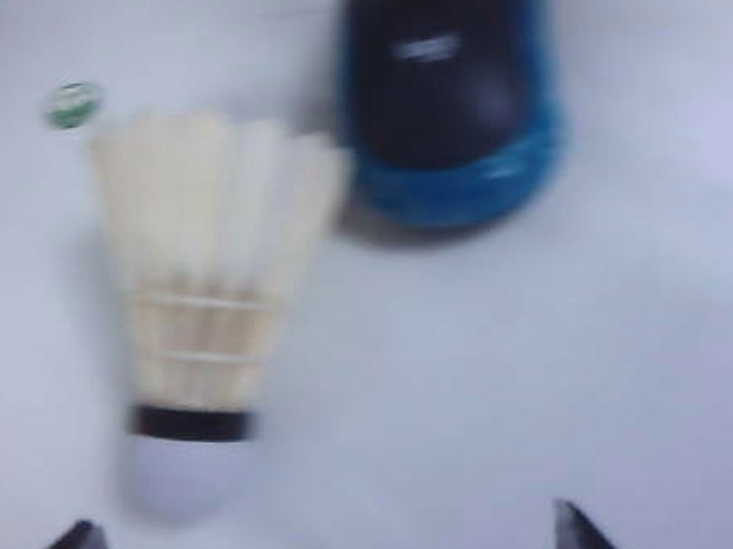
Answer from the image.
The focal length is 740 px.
end effector lateral offset to the mouse: right: 1.9cm
Own-frame vertical fingertip shift toward the mouse: up
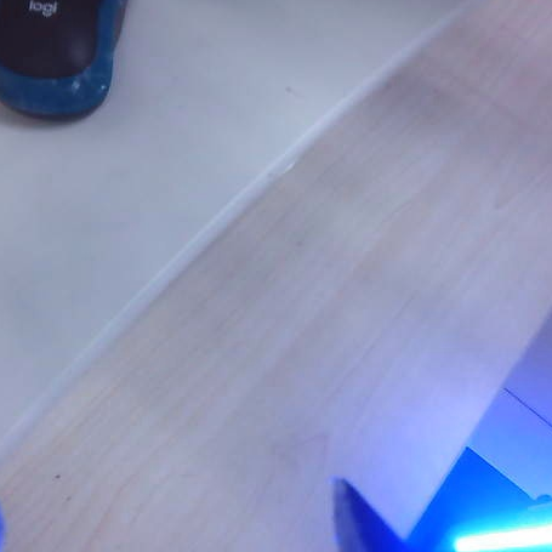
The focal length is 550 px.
end effector lateral offset to the mouse: left: 6.0cm
Own-frame vertical fingertip shift toward the mouse: up
